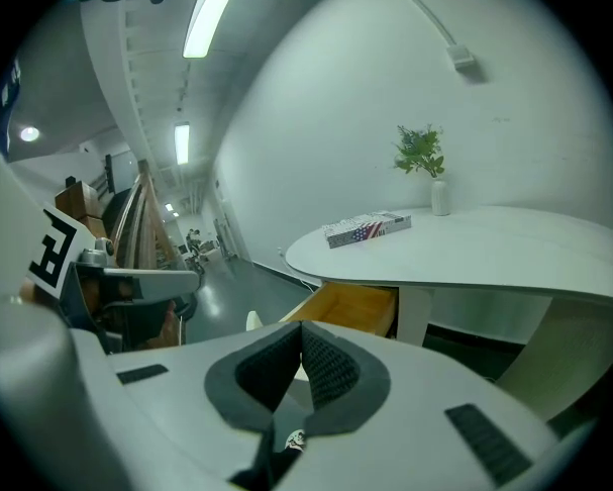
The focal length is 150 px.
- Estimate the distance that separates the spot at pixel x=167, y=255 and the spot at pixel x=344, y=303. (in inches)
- Around 102.3in, point to point.
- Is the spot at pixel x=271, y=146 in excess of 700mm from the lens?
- Yes.
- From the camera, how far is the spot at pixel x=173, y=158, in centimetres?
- Roughly 197.9cm from the viewpoint.
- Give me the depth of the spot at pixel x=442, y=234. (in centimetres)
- The spot at pixel x=442, y=234 sits about 29.4cm away.
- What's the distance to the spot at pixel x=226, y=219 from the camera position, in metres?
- 3.069m from the camera.
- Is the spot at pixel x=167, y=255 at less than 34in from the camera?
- No.
